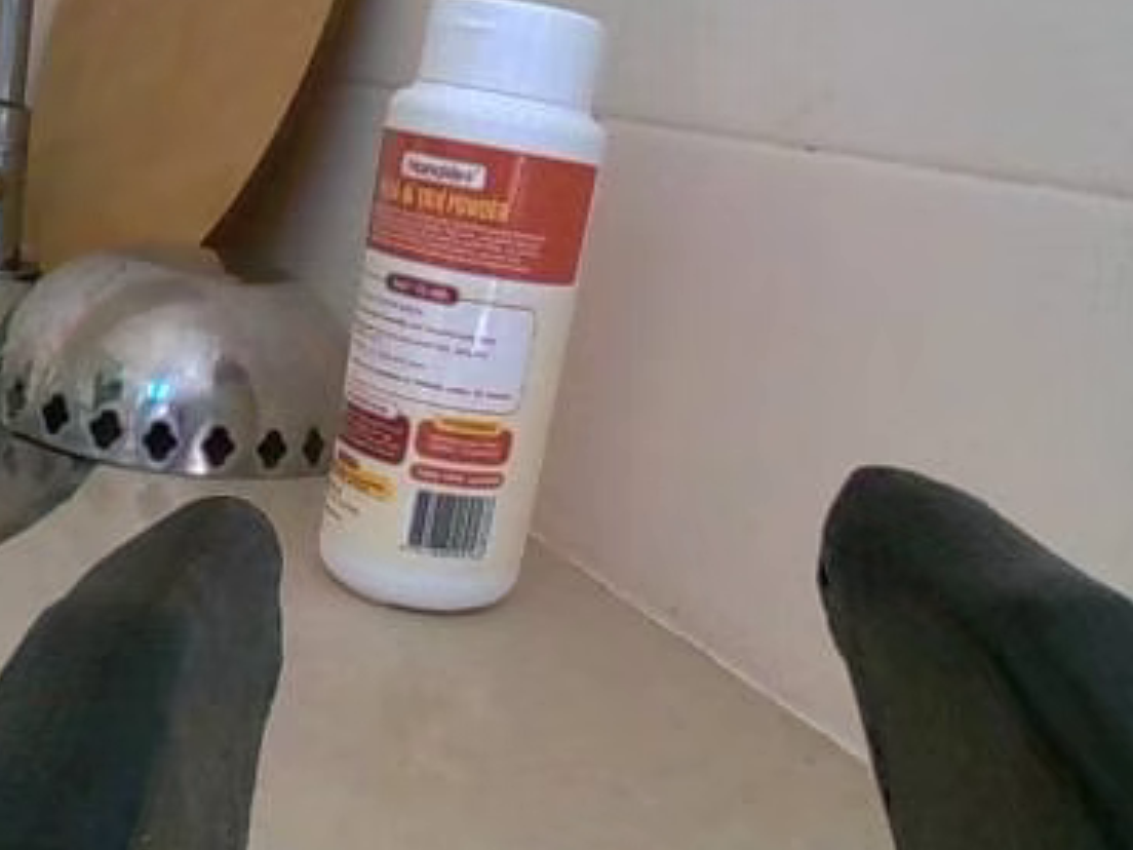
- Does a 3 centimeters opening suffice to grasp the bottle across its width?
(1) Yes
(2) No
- (2) No
